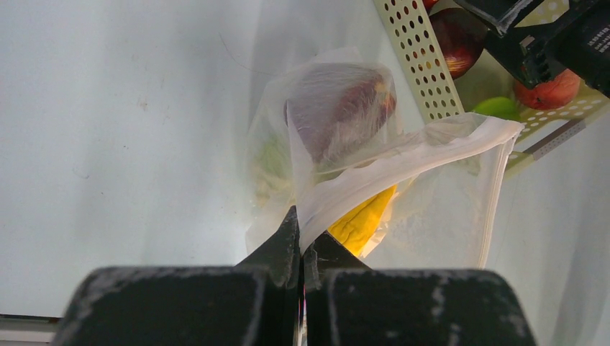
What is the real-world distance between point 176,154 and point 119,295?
1.049 ft

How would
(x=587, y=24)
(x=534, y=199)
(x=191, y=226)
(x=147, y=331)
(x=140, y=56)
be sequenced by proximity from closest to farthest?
(x=147, y=331), (x=587, y=24), (x=140, y=56), (x=191, y=226), (x=534, y=199)

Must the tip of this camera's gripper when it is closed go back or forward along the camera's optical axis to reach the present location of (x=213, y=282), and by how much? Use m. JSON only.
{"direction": "back", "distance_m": 0.116}

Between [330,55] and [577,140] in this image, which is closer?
[330,55]

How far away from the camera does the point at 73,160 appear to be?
304 millimetres

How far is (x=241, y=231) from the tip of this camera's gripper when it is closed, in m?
0.225

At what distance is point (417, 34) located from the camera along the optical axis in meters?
0.313

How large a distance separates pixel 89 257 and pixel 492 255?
1.706 feet

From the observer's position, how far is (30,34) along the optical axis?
0.282 meters

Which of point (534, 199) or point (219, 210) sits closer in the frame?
point (219, 210)

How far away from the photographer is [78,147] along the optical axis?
0.304 m

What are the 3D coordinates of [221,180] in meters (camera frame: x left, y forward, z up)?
(0.095, 0.343, -0.008)

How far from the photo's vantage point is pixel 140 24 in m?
0.303

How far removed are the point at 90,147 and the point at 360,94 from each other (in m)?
0.271

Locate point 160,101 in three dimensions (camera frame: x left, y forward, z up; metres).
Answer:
(0.151, 0.317, 0.074)

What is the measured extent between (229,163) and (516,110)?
347 mm

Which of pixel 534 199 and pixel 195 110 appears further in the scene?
pixel 534 199

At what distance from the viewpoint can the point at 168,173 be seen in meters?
0.328

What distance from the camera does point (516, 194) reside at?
0.449 metres

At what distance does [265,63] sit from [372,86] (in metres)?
0.162

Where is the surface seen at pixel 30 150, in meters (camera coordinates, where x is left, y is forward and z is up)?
(0.266, 0.294, 0.022)

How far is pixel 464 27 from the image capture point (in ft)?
1.032

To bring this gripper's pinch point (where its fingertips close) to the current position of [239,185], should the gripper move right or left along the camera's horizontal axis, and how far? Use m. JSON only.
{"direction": "left", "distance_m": 0.074}

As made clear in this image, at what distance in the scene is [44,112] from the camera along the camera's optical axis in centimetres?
29.3

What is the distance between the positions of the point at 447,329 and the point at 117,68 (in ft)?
1.178

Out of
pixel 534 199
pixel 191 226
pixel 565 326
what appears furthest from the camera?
pixel 565 326

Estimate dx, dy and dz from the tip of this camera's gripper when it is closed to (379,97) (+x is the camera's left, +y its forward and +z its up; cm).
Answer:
(-5.1, 6.4, 7.1)
